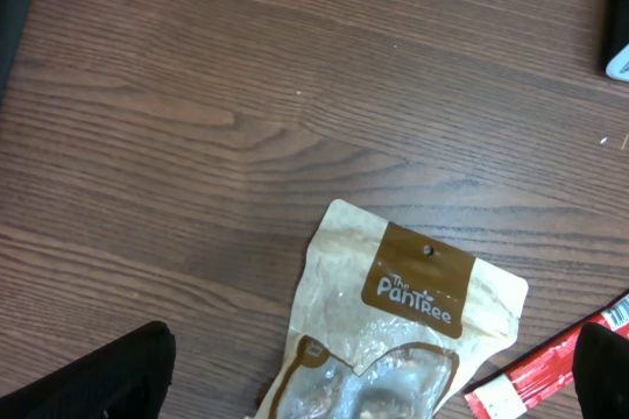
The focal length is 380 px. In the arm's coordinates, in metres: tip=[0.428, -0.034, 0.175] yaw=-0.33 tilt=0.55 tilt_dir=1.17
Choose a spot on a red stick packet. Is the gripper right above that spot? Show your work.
Red stick packet: pixel (532, 378)
Where the gripper would land: (357, 282)
Gap right in the image ≈ 0.126 m
Gap up in the image ≈ -0.069 m
Image right, in the arm's axes = (cos(yaw), sin(yaw)) = (cos(-0.33), sin(-0.33)) = (0.946, -0.324)
Image up, in the arm's axes = (-sin(yaw), cos(yaw)) = (0.324, 0.946)
Move = gap right * image right + gap up * image up = 0.126 * (0.946, -0.324) + (-0.069) * (0.324, 0.946) = (0.097, -0.106) m
Goal = tip + move = (0.428, -0.034) + (0.097, -0.106) = (0.525, -0.140) m
Distance to move = sqrt(0.097^2 + (-0.106)^2) = 0.144 m
Lined up (within 0.02 m)? 0.144 >= 0.02, so no
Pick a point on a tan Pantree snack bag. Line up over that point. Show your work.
Tan Pantree snack bag: pixel (405, 313)
Where the gripper would land: (357, 282)
Gap right in the image ≈ 0.032 m
Gap up in the image ≈ -0.019 m
Image right, in the arm's axes = (cos(yaw), sin(yaw)) = (cos(-0.33), sin(-0.33)) = (0.946, -0.324)
Image up, in the arm's axes = (-sin(yaw), cos(yaw)) = (0.324, 0.946)
Move = gap right * image right + gap up * image up = 0.032 * (0.946, -0.324) + (-0.019) * (0.324, 0.946) = (0.024, -0.028) m
Goal = tip + move = (0.428, -0.034) + (0.024, -0.028) = (0.452, -0.062) m
Distance to move = sqrt(0.024^2 + (-0.028)^2) = 0.037 m
Lined up before moving (within 0.02 m)? 0.037 >= 0.02, so no
